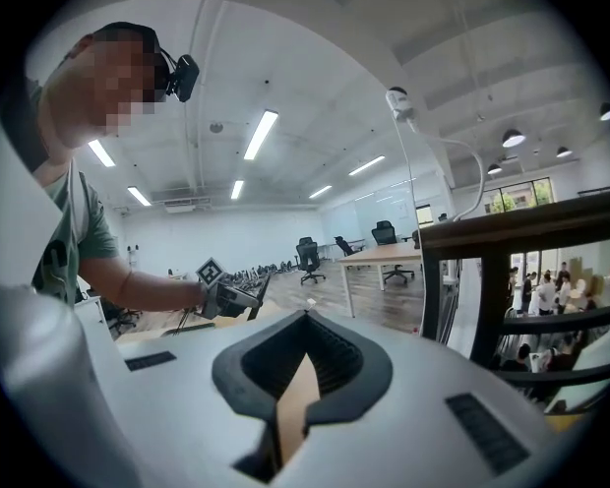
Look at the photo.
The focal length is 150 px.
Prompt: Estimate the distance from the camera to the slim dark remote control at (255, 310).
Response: 38 cm.

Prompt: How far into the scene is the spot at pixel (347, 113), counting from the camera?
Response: 257 cm.

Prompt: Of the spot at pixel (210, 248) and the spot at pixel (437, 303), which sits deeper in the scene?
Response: The spot at pixel (210, 248).

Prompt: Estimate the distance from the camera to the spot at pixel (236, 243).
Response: 520 cm.

